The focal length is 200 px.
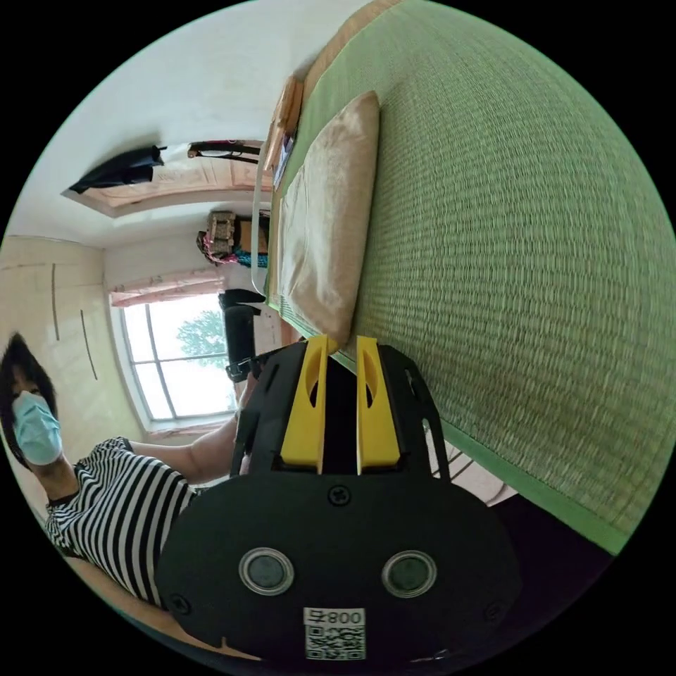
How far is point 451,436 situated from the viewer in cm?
14.3

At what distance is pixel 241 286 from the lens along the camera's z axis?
3.346m

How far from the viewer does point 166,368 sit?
10.903ft

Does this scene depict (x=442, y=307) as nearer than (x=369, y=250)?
Yes

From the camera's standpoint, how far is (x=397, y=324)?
0.198 metres

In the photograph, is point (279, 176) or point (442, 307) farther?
point (279, 176)

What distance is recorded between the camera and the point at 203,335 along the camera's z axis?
3471 millimetres

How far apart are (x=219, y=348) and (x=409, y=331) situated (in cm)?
437.5

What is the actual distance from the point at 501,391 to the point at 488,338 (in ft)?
0.123

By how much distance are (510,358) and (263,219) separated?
3.231 metres

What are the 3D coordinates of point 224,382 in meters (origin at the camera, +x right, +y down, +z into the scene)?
(-2.599, 0.848, 3.913)

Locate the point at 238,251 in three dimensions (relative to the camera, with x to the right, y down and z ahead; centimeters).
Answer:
(-150.8, -132.6, 247.3)

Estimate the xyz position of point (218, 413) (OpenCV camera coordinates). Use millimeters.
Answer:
(-2999, 1693, 4109)

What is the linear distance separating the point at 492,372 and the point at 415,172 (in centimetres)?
18.9

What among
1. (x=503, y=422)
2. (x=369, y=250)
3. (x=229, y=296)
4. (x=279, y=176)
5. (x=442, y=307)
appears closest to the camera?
(x=503, y=422)

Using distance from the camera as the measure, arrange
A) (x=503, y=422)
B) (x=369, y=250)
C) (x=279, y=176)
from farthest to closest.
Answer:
(x=279, y=176)
(x=369, y=250)
(x=503, y=422)

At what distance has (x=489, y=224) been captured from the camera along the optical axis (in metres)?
0.100

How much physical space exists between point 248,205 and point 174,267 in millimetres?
1913

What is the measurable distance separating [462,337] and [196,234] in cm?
410.8

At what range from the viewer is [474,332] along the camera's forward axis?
0.407 ft

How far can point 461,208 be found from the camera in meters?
0.114

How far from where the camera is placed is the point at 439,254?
14.1 centimetres
